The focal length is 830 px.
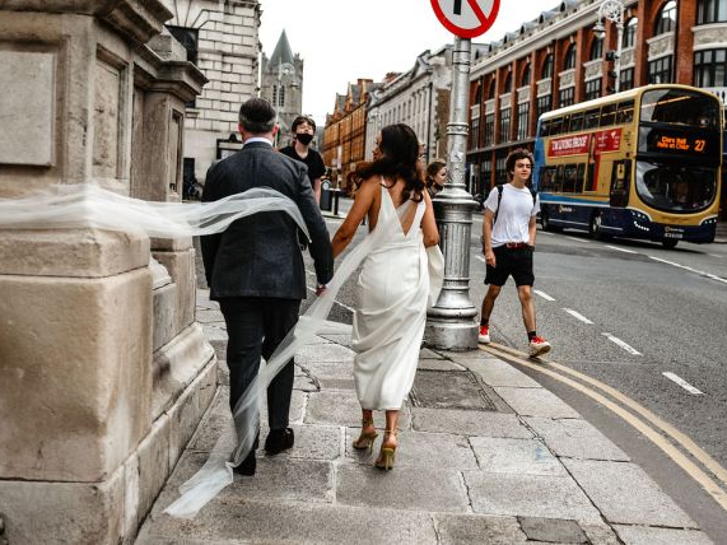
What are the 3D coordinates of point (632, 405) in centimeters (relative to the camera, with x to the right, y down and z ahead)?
(198, 98, 613)

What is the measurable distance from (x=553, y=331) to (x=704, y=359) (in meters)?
1.74

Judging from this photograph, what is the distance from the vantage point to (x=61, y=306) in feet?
9.23

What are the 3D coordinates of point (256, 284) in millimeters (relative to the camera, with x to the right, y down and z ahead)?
(-509, 58, 3972)

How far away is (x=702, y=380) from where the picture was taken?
710 cm

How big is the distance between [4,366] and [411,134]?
2.41 m

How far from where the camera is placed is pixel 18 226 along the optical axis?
286cm

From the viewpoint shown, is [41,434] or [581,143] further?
[581,143]

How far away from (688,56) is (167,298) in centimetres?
3793

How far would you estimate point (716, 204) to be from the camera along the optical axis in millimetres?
23447

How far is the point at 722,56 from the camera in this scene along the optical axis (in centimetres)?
3623

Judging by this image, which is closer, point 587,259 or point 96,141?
point 96,141

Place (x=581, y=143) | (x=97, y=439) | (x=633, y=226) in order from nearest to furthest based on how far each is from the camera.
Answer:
(x=97, y=439), (x=633, y=226), (x=581, y=143)

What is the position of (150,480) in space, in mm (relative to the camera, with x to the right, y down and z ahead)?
(-886, 868, 3483)

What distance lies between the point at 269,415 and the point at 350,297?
6.76m

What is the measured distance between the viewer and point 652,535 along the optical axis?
11.6 feet

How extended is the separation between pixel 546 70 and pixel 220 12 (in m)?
31.8

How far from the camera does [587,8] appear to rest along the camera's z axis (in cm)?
4834

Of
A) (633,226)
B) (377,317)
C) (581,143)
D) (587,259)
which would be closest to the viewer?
(377,317)

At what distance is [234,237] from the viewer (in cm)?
398

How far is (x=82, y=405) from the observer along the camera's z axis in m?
2.86

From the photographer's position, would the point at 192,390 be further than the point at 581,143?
No

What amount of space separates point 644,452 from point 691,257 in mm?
16268
